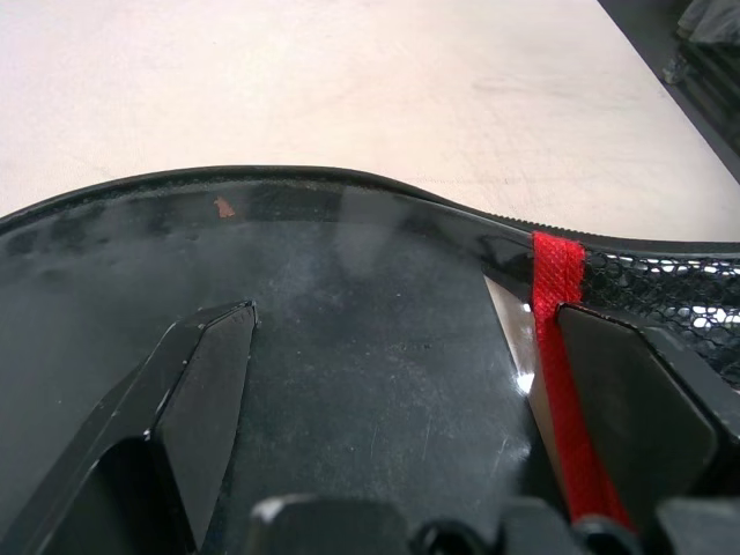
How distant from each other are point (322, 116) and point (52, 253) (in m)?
0.103

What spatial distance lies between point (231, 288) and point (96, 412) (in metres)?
0.056

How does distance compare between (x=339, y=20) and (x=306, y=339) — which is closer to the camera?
(x=306, y=339)

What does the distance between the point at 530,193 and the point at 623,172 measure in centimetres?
3.9

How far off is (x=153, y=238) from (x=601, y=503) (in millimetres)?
118

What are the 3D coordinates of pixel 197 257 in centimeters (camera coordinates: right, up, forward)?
(-4.5, 0.6, 11.9)

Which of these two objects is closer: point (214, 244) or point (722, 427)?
point (722, 427)

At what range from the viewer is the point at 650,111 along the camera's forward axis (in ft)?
0.613

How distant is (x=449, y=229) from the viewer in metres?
0.119

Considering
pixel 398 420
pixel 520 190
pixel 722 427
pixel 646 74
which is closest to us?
pixel 722 427

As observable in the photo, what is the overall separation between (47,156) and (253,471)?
13.2cm

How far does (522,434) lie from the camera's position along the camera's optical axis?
0.314 ft

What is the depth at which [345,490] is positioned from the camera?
88 millimetres

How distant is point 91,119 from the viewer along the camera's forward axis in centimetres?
16.4

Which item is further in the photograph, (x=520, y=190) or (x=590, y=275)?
(x=520, y=190)

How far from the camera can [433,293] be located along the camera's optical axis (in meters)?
0.113

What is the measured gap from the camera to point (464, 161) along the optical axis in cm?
16.1

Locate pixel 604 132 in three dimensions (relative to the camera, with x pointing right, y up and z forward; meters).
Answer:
(0.091, 0.058, 0.176)

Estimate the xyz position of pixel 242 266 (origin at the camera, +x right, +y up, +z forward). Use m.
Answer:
(-0.033, 0.003, 0.118)

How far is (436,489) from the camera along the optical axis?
3.51 inches

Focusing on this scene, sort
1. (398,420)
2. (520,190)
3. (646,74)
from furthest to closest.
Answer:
(646,74), (520,190), (398,420)

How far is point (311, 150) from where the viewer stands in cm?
16.0

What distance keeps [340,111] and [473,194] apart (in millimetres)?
65
